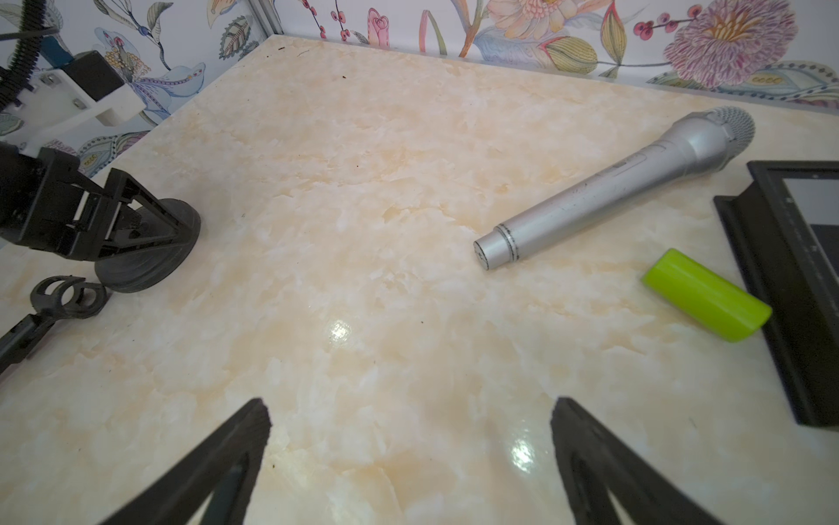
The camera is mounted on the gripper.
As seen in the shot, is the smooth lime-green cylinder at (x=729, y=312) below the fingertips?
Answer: No.
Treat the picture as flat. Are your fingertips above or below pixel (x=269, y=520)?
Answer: In the picture, the fingertips are above pixel (x=269, y=520).
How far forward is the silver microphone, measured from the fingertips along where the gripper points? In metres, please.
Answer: I'd say 0.187 m.
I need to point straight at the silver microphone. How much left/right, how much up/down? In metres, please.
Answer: Go 0.240 m to the right and 0.060 m up.
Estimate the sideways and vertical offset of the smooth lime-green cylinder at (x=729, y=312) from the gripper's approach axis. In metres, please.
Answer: The alignment correction needed for the smooth lime-green cylinder at (x=729, y=312) in the tool frame is 0.204 m to the right and 0.029 m down.
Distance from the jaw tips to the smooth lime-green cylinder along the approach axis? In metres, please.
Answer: 0.091 m.
